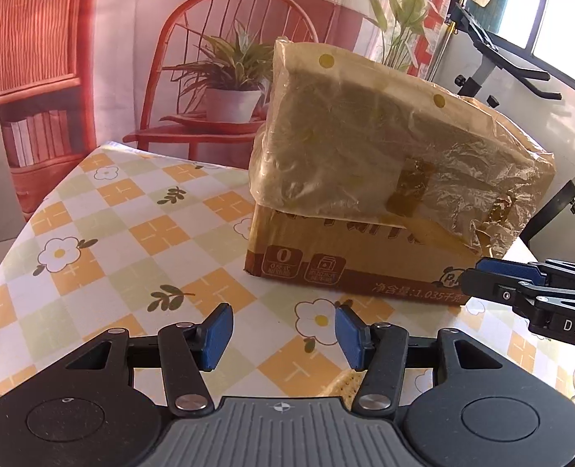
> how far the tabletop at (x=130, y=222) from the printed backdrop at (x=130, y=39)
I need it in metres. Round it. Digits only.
0.38
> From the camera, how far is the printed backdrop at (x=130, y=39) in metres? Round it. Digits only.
0.44
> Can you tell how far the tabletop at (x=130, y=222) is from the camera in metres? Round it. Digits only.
0.34
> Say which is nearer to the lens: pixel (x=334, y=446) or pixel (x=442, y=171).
pixel (x=334, y=446)
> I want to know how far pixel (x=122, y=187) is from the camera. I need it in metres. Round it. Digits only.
0.39
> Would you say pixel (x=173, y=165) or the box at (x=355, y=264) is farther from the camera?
pixel (x=173, y=165)
